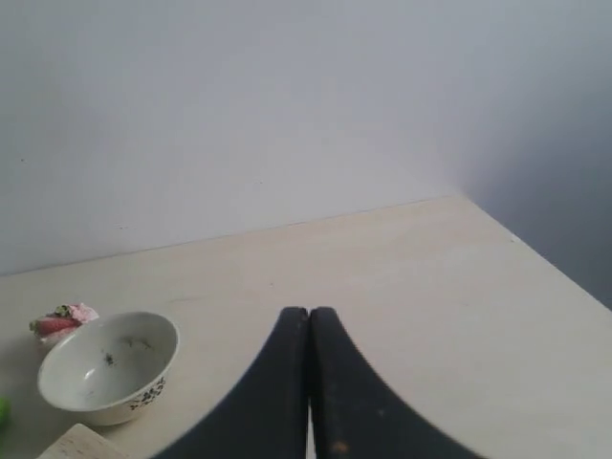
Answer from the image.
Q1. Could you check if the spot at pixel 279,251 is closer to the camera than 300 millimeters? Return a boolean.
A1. false

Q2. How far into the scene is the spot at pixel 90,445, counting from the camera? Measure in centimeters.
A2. ~36 centimeters

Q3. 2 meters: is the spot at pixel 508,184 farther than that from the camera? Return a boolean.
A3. false

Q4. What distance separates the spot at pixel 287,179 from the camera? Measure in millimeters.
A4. ~706 millimeters

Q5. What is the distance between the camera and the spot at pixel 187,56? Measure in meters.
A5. ~0.59 meters

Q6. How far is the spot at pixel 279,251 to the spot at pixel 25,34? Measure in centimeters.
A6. ~41 centimeters

